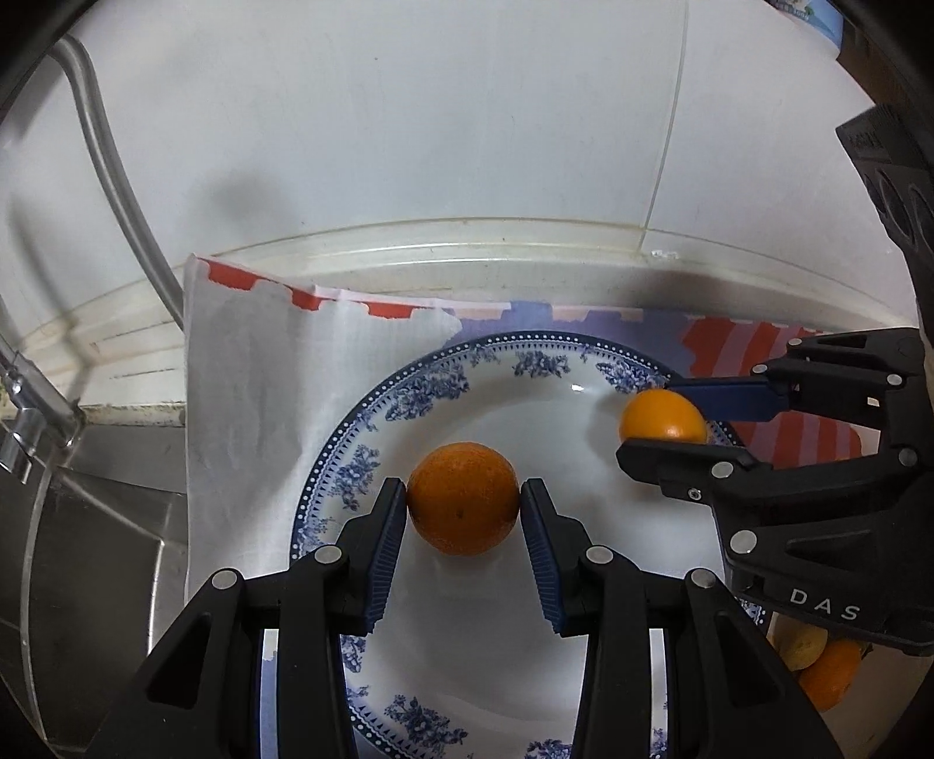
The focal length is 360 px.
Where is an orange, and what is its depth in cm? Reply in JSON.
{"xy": [462, 499], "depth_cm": 10.8}
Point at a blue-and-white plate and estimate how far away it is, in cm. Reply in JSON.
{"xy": [462, 670], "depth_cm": 10.4}
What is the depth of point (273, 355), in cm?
14.5
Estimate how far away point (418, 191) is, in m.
0.164
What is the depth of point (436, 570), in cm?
12.8
